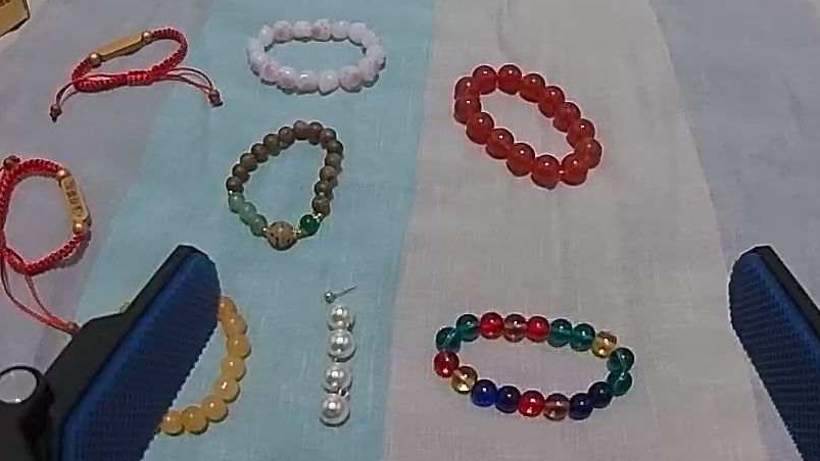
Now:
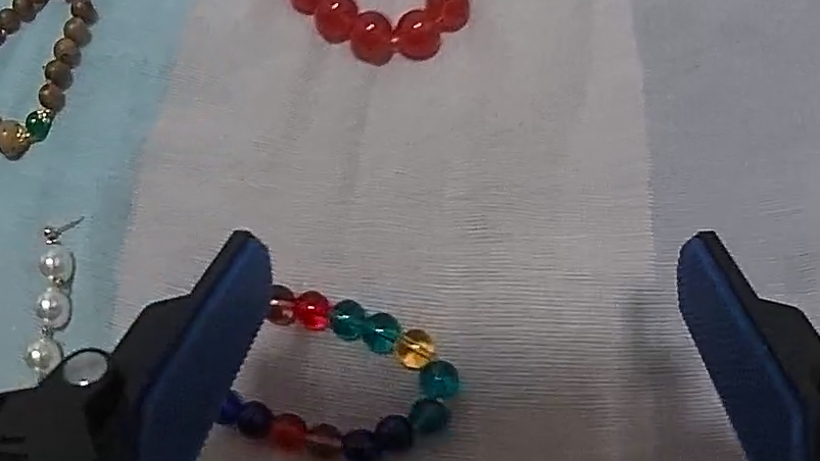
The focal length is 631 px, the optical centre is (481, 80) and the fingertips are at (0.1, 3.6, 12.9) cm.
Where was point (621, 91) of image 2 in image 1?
[698, 196]
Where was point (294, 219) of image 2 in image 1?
[518, 277]
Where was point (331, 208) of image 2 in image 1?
[540, 270]
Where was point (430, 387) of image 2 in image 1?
[619, 364]
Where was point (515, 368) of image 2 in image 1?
[667, 350]
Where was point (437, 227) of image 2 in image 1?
[606, 277]
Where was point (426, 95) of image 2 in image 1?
[585, 203]
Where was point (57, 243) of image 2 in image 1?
[338, 303]
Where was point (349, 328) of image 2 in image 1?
[563, 336]
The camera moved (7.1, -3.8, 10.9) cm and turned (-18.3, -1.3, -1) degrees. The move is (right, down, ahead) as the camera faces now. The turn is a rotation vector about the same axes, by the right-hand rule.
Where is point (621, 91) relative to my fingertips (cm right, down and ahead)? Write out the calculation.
Same point in image 1: (698, 196)
Lens distortion: too large to triangulate
Depth by eye: about 18.4 cm
Right of the camera = (x - centre x) * depth / focal length = (621 - 481) * 18.4 / 631 = 4.1 cm
Down from the camera = (y - centre y) * depth / focal length = (91 - 80) * 18.4 / 631 = 0.3 cm
From the fingertips = (right, down, depth) - fingertips = (4.1, 0.3, 18.4) - (0.1, 3.6, 12.9) = (4.0, -3.3, 5.5) cm
Would closing now pinch that exact spot? no
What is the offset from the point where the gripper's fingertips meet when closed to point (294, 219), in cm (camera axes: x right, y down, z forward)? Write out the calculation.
Same point in image 1: (518, 277)
Lens distortion: small
Corrected for the turn = (518, 277) rotated by (18.3, 1.3, 1) degrees = (529, 70)
Parallax in x = 529 - 294 = 235 px
Pixels from centre = 529 - 481 = 48 px
Depth = (focal length * move right - pixels from centre * move ahead) / parallax = (631 * 7.1 - 48 * 10.9) / 235 = (4480.1 - 523.2) / 235 = 3956.9 / 235 = 16.8 cm
Right of the camera: about -5.3 cm
Down from the camera: about 3.9 cm
From the fingertips = (right, down, depth) - fingertips = (-5.3, 3.9, 16.8) - (0.1, 3.6, 12.9) = (-5.4, 0.3, 3.9) cm
Would closing now pinch that exact spot? no
